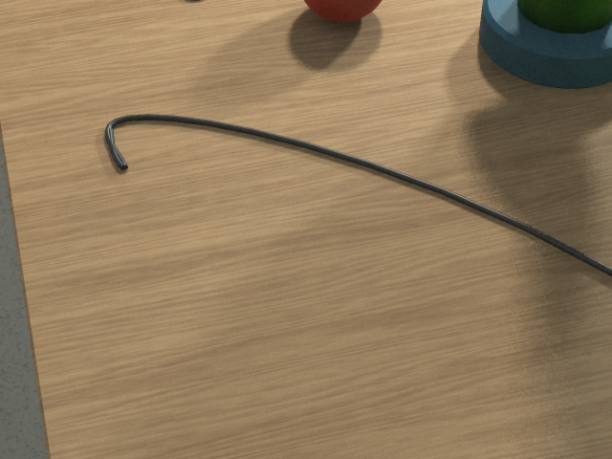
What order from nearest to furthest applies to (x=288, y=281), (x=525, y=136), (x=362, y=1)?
(x=288, y=281)
(x=525, y=136)
(x=362, y=1)

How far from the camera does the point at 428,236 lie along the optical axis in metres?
0.804

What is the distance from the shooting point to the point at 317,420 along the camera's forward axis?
0.693 m

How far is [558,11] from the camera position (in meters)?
0.905

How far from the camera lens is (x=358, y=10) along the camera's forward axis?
958mm

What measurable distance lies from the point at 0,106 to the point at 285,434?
14.95 inches

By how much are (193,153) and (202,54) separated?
0.409ft

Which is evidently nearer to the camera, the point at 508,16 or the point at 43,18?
the point at 508,16

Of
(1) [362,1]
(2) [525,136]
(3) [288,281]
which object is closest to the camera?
(3) [288,281]

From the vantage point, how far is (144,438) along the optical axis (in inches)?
26.91

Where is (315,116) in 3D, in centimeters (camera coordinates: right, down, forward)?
(0.7, -8.6, 89.9)

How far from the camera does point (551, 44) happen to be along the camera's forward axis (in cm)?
90.6

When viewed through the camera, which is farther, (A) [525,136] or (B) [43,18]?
(B) [43,18]

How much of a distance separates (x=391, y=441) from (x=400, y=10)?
1.458 ft

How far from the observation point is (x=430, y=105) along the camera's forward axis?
35.75 inches

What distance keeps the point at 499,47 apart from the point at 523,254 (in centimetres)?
21.0

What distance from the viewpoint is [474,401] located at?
2.306ft

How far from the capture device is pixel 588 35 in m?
0.914

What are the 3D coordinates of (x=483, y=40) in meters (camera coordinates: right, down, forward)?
(0.143, -0.152, 0.952)

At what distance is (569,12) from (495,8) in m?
0.064

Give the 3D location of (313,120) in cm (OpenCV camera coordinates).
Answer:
(0.5, -8.3, 89.6)

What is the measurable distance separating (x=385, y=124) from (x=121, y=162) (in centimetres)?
19.9
